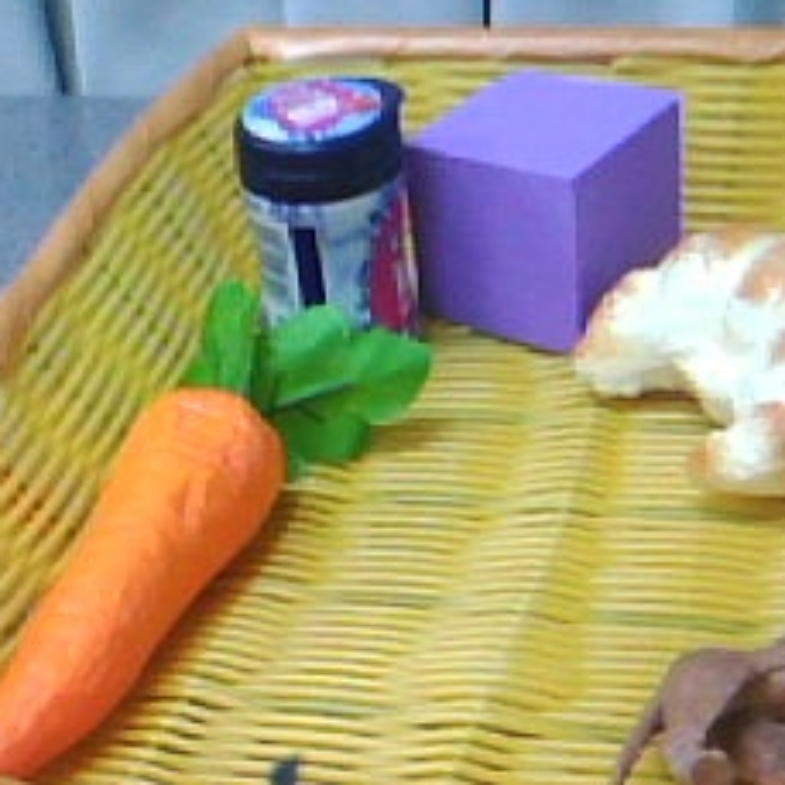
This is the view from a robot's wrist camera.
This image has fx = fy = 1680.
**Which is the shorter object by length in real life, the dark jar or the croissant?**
The dark jar

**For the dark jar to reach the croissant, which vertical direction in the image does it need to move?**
Down

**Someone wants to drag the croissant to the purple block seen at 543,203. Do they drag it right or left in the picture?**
Left

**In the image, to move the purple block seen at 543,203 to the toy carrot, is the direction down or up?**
Down

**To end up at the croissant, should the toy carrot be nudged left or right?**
Right

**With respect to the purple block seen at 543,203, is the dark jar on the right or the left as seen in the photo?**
Left

